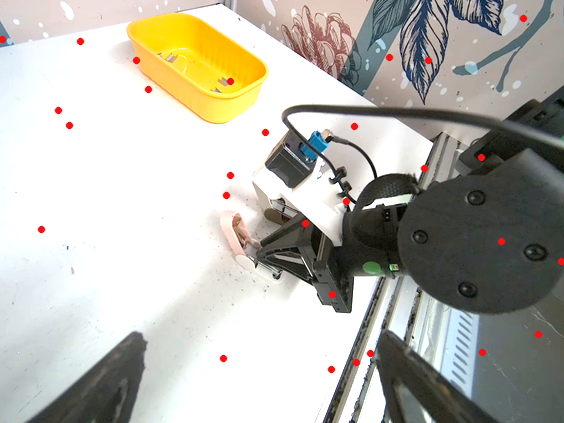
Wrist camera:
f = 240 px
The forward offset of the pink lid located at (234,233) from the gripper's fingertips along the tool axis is 16 centimeters.
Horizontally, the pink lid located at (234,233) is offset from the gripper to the left.
